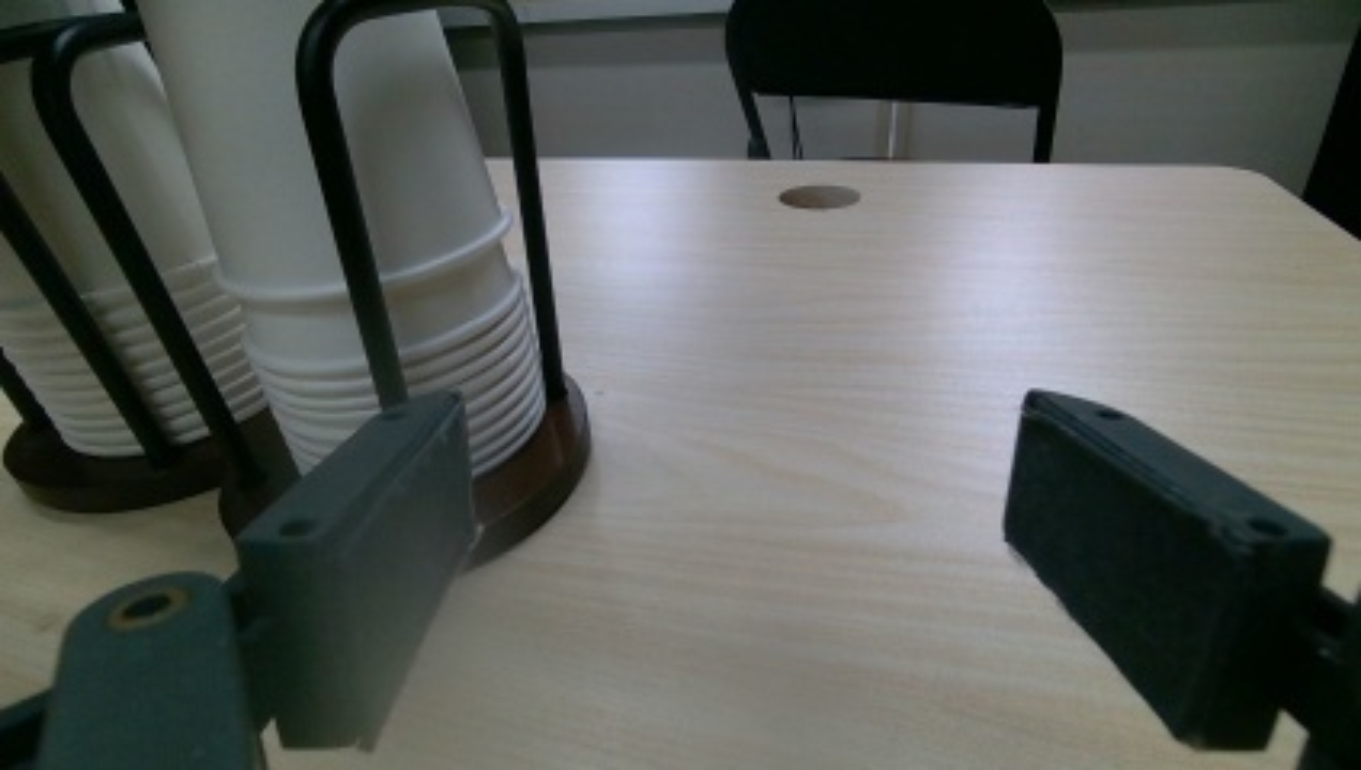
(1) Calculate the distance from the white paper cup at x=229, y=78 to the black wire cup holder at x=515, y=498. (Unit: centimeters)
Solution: 11.3 cm
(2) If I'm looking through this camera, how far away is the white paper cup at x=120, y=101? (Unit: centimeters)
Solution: 18.9 cm
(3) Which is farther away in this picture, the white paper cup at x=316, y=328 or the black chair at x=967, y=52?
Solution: The black chair
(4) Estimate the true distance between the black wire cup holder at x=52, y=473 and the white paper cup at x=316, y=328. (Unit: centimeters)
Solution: 12.8 cm
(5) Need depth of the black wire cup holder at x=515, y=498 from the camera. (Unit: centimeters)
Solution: 18.7 cm
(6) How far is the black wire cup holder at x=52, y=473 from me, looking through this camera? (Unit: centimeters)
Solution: 21.4 cm
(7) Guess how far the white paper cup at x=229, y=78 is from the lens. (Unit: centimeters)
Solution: 13.7 cm
